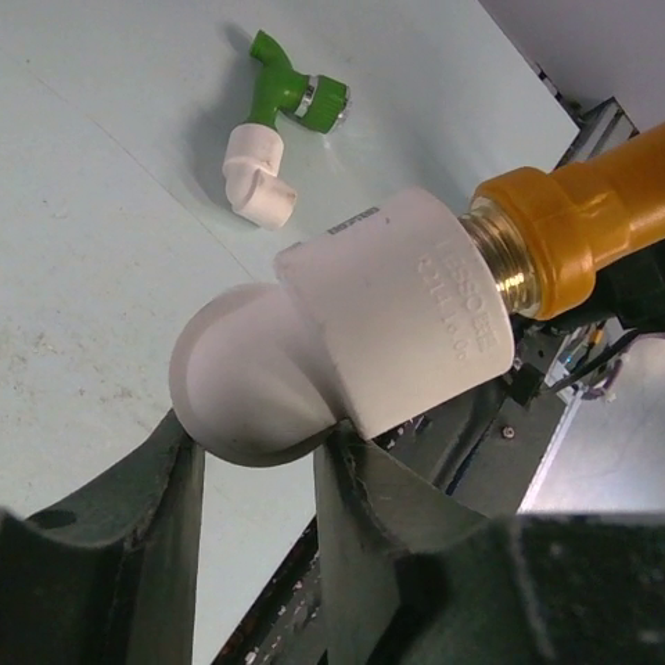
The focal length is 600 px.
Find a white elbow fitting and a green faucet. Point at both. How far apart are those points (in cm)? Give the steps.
White elbow fitting: pixel (365, 340), depth ≈ 9.8 cm
Green faucet: pixel (306, 96), depth ≈ 43.0 cm
Gap in the image plane ≈ 17.3 cm
Depth gap = 43.0 - 9.8 = 33.2 cm
Straight-line distance = sqrt(gap in the image plane^2 + depth gap^2) = sqrt(17.3^2 + 33.2^2) = 37.4 cm
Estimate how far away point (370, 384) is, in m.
0.099
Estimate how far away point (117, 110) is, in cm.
39.3
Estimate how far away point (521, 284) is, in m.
0.101
